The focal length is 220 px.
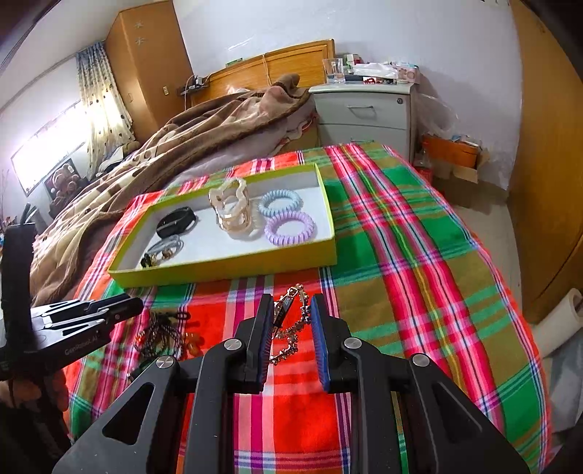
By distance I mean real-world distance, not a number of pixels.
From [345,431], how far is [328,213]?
0.177 metres

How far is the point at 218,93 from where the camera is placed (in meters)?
1.481

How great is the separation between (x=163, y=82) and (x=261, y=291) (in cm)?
223.4

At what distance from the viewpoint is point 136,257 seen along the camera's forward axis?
273 mm

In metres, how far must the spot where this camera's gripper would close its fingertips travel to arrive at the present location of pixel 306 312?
0.010

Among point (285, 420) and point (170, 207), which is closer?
point (285, 420)

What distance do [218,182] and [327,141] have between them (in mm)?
679

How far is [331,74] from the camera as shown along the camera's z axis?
71.3 centimetres

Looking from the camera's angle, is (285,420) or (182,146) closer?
(285,420)

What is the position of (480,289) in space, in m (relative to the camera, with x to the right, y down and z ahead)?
(0.167, 0.039, 0.141)

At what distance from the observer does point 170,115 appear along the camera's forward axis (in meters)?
1.586

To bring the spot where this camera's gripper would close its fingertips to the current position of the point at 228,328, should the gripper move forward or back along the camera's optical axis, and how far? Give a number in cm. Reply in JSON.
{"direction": "forward", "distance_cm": 4.5}

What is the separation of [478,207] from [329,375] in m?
1.272

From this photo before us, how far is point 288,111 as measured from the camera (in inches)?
28.57

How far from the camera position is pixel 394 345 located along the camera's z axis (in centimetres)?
13.7

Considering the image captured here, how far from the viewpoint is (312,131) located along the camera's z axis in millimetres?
884

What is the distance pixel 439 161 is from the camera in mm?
822

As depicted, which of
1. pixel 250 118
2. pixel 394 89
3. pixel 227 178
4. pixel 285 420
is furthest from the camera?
pixel 250 118

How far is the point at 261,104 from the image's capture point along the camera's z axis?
804mm

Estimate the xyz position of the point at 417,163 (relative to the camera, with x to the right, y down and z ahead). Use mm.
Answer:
(579, -372, 855)

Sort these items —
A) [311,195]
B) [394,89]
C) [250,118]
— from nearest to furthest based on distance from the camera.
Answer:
[311,195], [394,89], [250,118]

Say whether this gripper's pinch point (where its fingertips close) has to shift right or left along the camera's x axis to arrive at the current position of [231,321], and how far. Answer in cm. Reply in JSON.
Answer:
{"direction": "left", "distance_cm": 5.1}

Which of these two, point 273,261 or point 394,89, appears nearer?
point 273,261

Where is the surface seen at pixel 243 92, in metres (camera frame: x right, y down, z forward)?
(-0.294, -0.963, 1.156)

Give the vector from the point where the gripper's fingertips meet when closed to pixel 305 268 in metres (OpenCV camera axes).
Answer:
(0.013, -0.016, 0.071)

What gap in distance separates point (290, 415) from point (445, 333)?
0.127m

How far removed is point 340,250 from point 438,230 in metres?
0.110
